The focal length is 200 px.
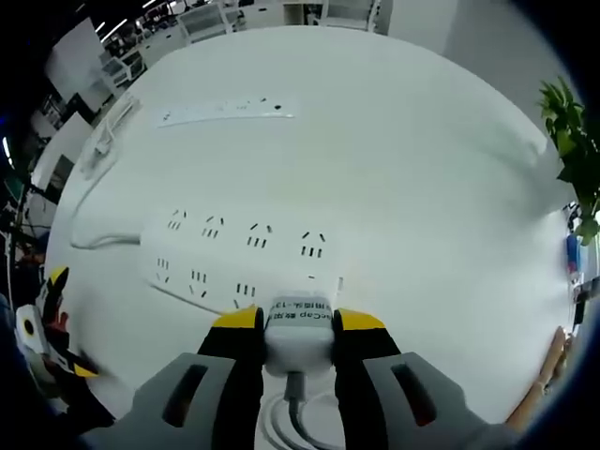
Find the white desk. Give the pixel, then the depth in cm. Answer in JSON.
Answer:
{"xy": [394, 160], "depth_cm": 21.1}

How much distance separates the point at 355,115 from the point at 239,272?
24.3 centimetres

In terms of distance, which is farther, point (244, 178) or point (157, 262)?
point (244, 178)

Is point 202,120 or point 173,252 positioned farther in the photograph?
point 202,120

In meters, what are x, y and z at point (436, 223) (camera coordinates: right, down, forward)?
(0.156, 0.000, 0.184)

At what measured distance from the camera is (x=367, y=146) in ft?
0.716

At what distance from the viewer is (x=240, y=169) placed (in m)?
0.214

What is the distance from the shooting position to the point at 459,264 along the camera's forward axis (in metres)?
0.168

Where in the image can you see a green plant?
(568,127)

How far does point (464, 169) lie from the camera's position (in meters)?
0.208

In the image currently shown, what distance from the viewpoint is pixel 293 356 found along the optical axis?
0.079 meters

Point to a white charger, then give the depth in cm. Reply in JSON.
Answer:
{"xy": [298, 329], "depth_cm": 8.2}

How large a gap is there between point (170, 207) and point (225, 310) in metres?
0.146

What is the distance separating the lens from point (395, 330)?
154mm

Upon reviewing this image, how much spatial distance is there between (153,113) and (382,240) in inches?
18.59

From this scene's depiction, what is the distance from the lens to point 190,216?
16.9cm

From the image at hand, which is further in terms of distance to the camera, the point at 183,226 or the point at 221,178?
the point at 221,178

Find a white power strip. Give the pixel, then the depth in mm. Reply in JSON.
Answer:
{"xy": [240, 258], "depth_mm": 148}

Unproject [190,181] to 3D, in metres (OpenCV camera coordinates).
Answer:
(-0.131, -0.052, 0.215)

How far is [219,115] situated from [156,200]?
15.5 centimetres

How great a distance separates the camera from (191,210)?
17.3cm
